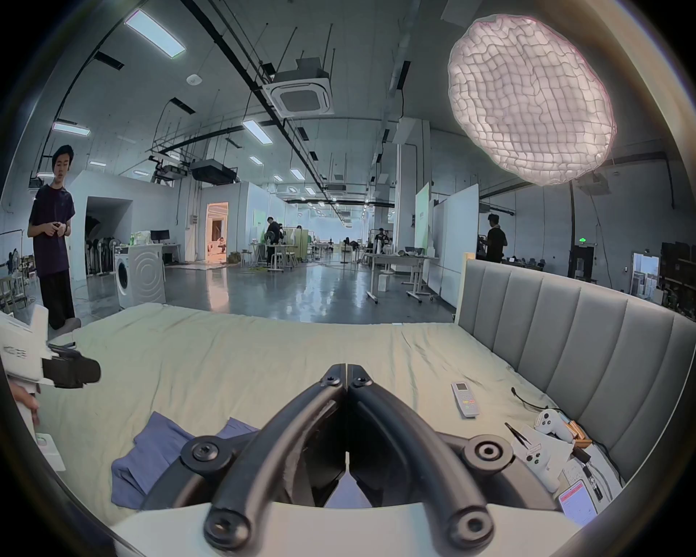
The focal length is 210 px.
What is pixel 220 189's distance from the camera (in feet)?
20.199

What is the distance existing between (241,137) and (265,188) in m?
2.271

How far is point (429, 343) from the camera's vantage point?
78.8 centimetres

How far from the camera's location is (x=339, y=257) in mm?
7004

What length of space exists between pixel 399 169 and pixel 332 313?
193.94 inches

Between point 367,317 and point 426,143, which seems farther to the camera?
point 426,143

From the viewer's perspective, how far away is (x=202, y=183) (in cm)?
606.6

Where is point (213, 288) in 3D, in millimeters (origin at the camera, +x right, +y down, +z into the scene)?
(-2569, 190, 3395)

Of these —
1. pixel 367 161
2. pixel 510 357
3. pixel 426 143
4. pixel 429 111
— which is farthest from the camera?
pixel 367 161

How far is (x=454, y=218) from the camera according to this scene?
2.895m

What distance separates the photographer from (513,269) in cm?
60.8

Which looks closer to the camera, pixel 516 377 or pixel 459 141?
pixel 516 377

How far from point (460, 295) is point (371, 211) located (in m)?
6.438

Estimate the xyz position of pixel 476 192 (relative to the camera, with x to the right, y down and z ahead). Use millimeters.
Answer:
(1629, -1102, 2147)

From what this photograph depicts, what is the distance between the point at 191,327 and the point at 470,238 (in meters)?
2.951

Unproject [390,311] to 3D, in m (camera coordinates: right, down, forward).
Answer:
(0.576, 0.445, 2.762)

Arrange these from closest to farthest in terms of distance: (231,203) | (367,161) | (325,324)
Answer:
1. (325,324)
2. (231,203)
3. (367,161)

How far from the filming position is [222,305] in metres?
2.596

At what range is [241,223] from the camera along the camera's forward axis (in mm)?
6351

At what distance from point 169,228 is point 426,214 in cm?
824.3

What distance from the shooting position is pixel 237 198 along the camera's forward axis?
6.238 m

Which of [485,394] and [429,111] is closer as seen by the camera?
[485,394]

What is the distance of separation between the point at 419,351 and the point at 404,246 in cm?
525.7
